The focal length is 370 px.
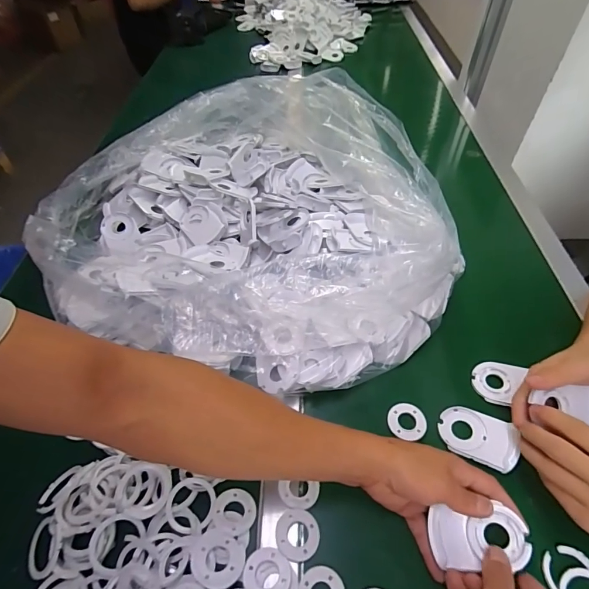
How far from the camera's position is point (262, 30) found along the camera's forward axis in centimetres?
138.0

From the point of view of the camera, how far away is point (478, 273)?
2.863 feet

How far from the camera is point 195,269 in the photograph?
53.7cm

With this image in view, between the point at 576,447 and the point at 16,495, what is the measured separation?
24.73 inches

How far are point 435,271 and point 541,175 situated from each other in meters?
1.73

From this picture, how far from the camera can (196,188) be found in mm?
655

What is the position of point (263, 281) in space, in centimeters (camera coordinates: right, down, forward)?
(-3.9, -1.7, 46.8)

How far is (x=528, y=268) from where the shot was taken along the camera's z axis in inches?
31.21

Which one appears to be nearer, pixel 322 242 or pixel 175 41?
pixel 322 242

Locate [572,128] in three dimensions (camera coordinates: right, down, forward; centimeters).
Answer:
(121.7, -72.7, 162.4)

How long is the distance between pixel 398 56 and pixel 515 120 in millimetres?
531

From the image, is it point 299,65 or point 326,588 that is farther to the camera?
point 299,65

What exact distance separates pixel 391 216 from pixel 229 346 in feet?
0.99

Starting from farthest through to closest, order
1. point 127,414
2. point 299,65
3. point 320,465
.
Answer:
point 299,65 > point 320,465 > point 127,414

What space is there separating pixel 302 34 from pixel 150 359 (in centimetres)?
128.6

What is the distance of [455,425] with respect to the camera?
0.45m

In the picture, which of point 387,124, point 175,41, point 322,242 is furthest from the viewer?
point 175,41

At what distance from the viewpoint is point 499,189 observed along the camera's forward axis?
2.717 ft

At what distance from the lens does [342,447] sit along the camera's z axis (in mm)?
349

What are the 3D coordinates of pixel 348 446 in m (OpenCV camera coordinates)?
(0.051, 0.144, 0.351)

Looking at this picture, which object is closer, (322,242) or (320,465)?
(320,465)

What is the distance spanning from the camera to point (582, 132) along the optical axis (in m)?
1.61

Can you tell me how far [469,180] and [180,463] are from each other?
855 millimetres
